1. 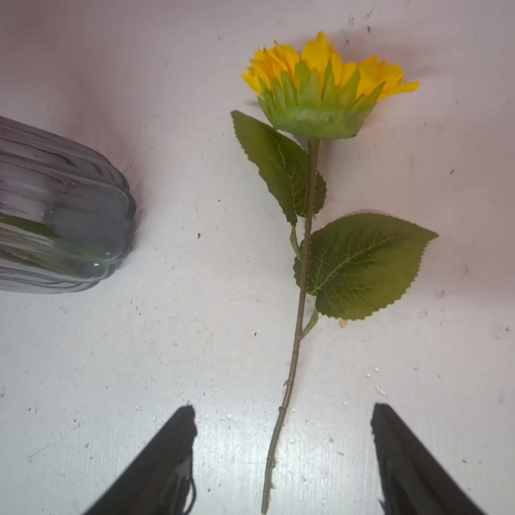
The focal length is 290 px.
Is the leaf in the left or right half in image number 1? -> right
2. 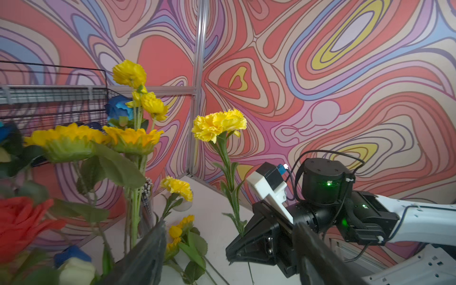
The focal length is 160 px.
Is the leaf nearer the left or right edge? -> left
